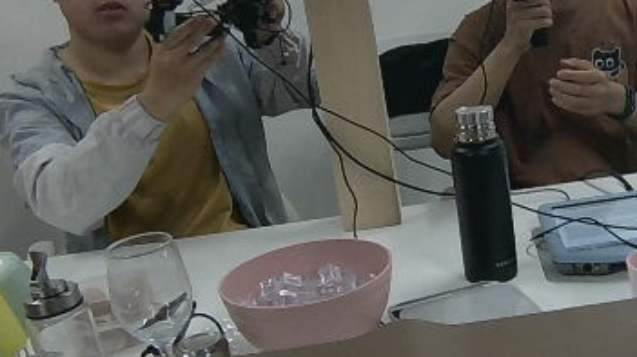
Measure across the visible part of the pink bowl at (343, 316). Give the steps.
Physical size: about 17.3 cm
Edge pixels: (226, 305), (389, 281)
Apparent size = sqrt((389 - 226)^2 + (305 - 281)^2) = 165 px
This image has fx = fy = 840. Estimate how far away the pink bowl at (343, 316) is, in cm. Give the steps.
Distance = focal length * physical size / apparent size = 840 * 17.3 / 165 = 88.1 cm
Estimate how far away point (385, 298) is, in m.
0.935
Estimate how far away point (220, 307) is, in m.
1.113
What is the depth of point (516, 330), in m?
0.733
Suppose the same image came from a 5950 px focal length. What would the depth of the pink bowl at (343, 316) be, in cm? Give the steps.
Distance = focal length * physical size / apparent size = 5950 * 17.3 / 165 = 623.8 cm
